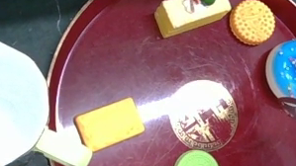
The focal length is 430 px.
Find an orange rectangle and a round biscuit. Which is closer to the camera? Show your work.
Orange rectangle: at (109, 124), depth ≈ 38.0 cm
Round biscuit: at (254, 22), depth ≈ 43.8 cm
Comparison: 38.0 < 43.8
Closer: orange rectangle
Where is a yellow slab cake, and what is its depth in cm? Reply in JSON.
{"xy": [193, 10], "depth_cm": 39.2}
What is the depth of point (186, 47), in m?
0.424
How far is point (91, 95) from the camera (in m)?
0.389
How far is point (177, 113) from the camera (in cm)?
41.2
